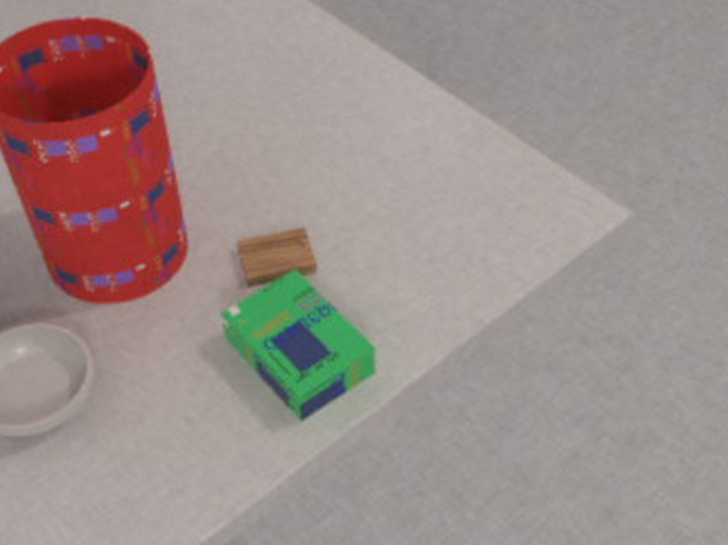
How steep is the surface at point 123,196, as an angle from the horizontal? 89 degrees
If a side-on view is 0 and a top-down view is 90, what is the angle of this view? 48 degrees
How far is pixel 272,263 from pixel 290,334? 0.112m
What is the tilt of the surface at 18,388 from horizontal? 0 degrees
